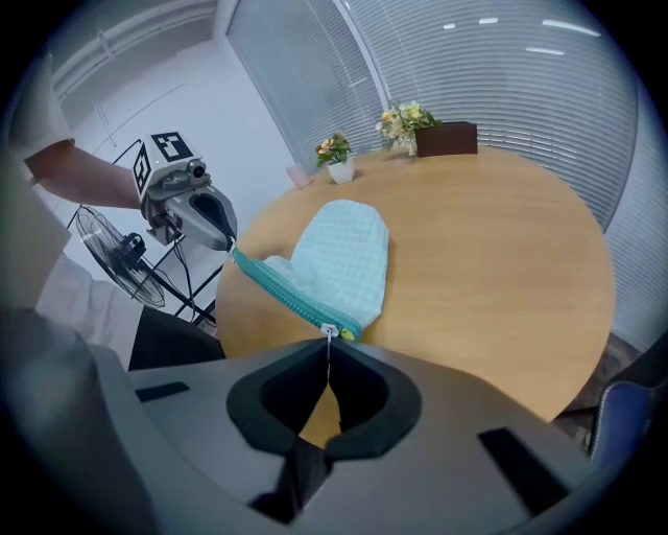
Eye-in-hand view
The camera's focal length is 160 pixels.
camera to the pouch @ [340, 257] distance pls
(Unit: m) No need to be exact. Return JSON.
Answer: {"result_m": 0.18}
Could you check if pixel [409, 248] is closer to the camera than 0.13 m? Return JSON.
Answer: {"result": false}
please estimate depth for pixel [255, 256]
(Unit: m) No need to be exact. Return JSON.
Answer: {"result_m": 0.35}
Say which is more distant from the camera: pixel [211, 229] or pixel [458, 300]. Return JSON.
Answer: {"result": "pixel [211, 229]"}
